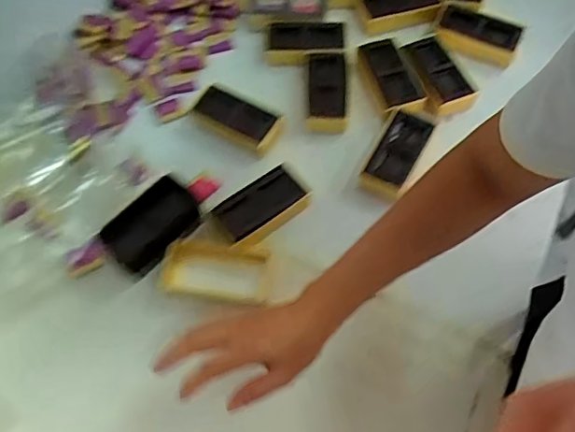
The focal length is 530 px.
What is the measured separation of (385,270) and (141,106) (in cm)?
42.6

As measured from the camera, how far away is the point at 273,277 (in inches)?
23.61

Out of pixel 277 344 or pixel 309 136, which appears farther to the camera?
pixel 309 136

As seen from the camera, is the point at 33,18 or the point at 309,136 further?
the point at 33,18

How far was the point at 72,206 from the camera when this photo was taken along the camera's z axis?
0.654 metres

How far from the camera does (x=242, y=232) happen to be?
0.600 metres

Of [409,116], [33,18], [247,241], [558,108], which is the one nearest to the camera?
[558,108]

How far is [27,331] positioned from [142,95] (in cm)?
33.7

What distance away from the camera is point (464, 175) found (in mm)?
457

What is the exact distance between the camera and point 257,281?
59.5 cm

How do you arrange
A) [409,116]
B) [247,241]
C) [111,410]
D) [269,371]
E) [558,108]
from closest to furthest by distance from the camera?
1. [558,108]
2. [269,371]
3. [111,410]
4. [247,241]
5. [409,116]

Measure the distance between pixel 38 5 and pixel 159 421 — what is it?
2.754 feet

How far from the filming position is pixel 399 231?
46.5 centimetres

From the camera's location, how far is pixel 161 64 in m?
0.762

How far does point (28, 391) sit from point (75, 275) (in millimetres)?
126

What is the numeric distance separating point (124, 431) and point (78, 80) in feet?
1.490

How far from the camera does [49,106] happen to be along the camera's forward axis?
0.719 metres

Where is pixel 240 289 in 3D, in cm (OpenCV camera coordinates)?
(-5.3, 8.2, 59.2)

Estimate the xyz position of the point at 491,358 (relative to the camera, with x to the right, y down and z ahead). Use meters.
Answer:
(0.218, 0.152, 0.568)

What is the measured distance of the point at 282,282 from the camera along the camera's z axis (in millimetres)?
598

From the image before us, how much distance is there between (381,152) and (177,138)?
25.6 cm

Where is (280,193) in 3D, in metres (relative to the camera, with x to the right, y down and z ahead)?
(-0.008, -0.027, 0.622)

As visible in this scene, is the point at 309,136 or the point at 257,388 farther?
the point at 309,136
